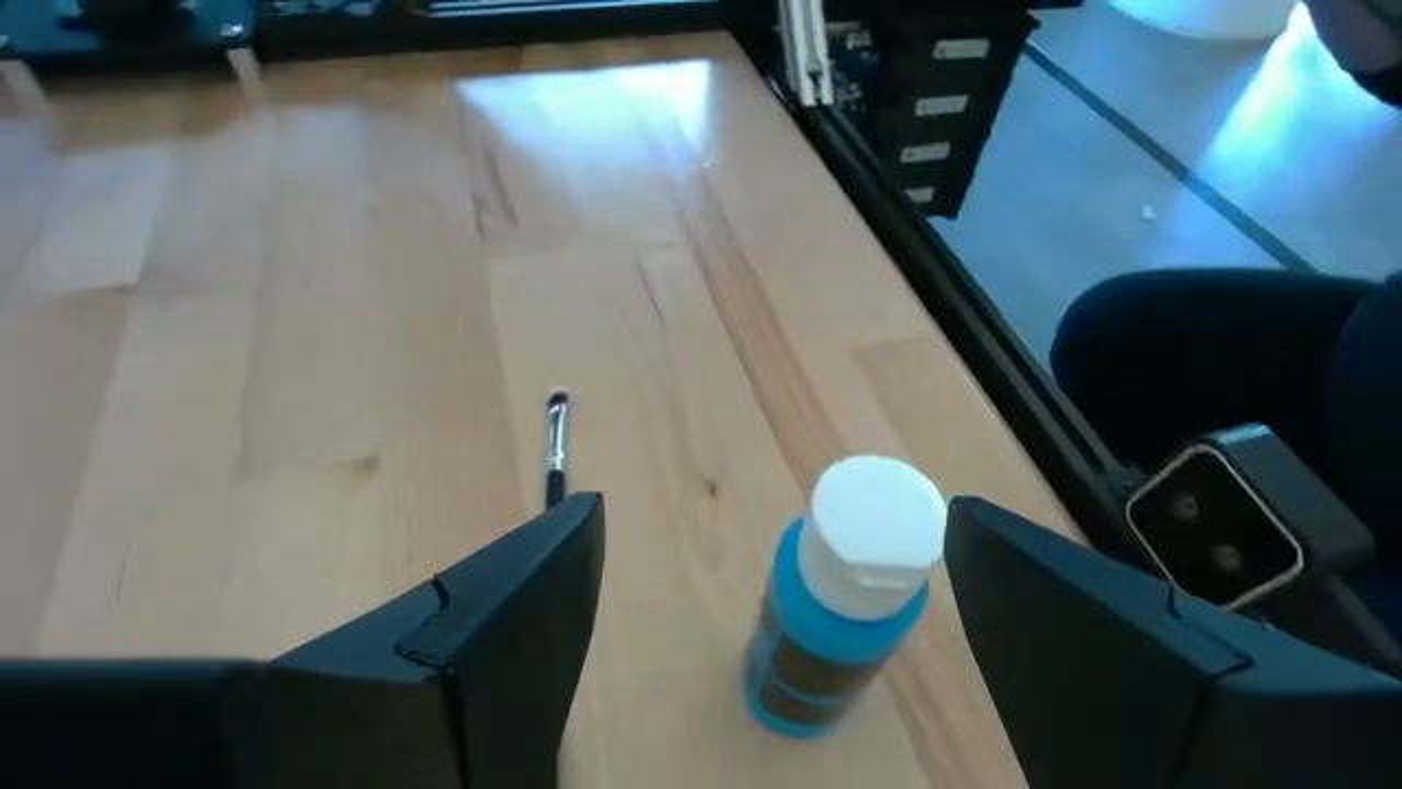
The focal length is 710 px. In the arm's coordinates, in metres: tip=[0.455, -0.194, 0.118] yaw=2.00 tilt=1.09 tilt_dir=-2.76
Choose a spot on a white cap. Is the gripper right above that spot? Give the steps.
White cap: pixel (844, 597)
Spot straight below the gripper: (711, 756)
Gap right in the image: about 0.019 m
Gap up in the image: about 0.005 m
Image right, in the arm's axes = (cos(yaw), sin(yaw)) = (cos(2.00), sin(2.00)) = (-0.416, 0.909)
Image up, in the arm's axes = (-sin(yaw), cos(yaw)) = (-0.909, -0.416)
Move = gap right * image right + gap up * image up = 0.019 * (-0.416, 0.909) + 0.005 * (-0.909, -0.416) = (-0.012, 0.015) m
New position = tip + move = (0.455, -0.194) + (-0.012, 0.015) = (0.443, -0.179) m
Distance to move = sqrt((-0.012)^2 + 0.015^2) = 0.019 m
Lined up (within 0.02 m)? 0.019 < 0.02, so yes
